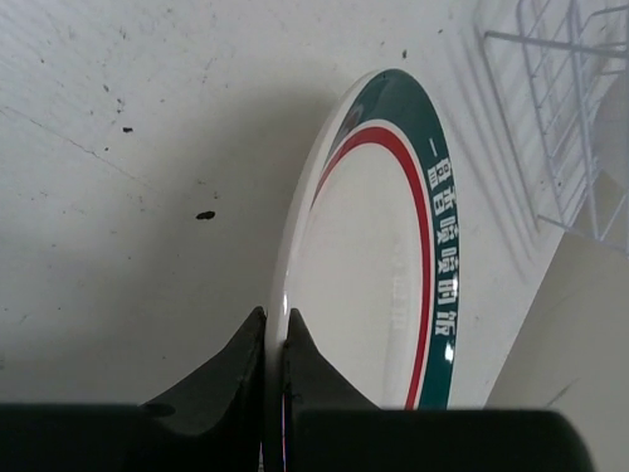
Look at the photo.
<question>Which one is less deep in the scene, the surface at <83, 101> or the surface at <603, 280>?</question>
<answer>the surface at <83, 101></answer>
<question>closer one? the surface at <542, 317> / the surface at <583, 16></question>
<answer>the surface at <583, 16></answer>
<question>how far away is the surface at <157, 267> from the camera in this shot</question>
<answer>17.2 cm</answer>
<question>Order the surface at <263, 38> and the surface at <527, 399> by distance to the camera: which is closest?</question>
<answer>the surface at <263, 38></answer>
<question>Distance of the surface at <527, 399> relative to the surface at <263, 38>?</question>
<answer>53.9 cm</answer>
